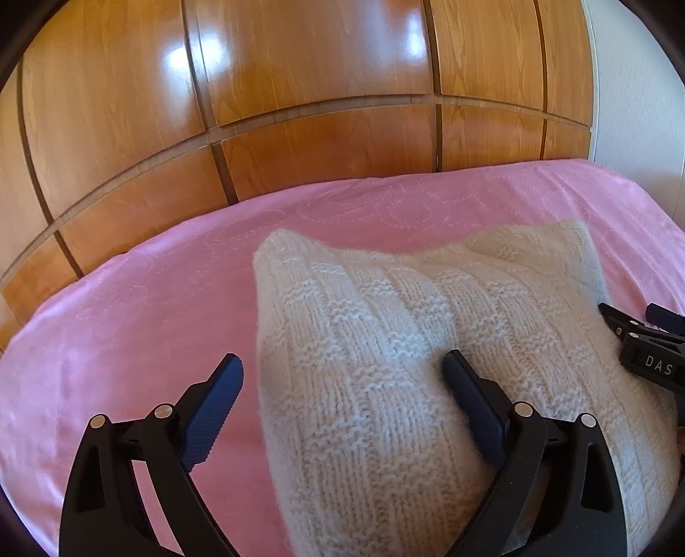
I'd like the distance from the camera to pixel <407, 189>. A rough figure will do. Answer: 14 inches
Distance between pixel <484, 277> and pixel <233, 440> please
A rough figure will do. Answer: 7 inches
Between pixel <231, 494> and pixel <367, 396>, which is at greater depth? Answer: Pixel <231, 494>
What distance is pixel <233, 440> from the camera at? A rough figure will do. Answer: 5 inches
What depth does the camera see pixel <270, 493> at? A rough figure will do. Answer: 4 inches
